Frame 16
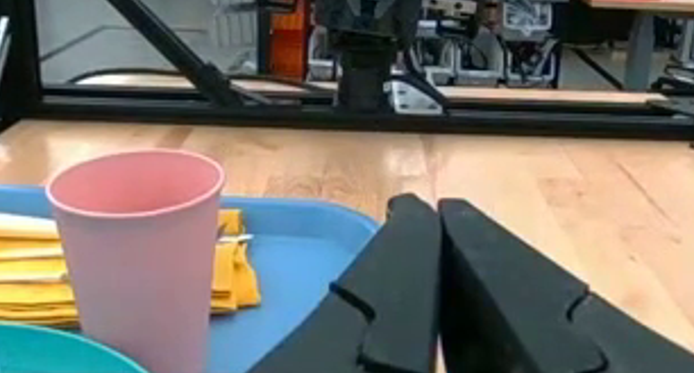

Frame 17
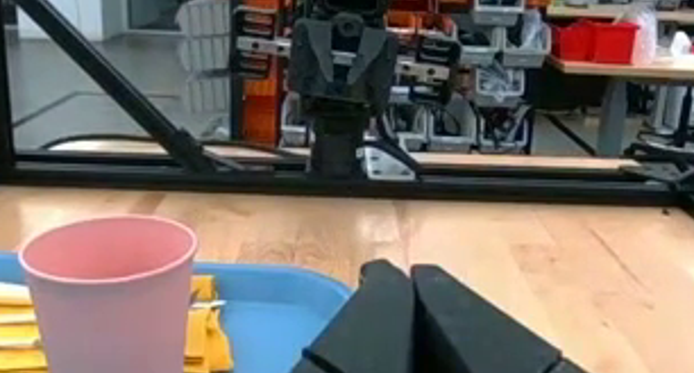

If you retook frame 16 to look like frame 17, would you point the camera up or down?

Up

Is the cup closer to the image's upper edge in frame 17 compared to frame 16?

No

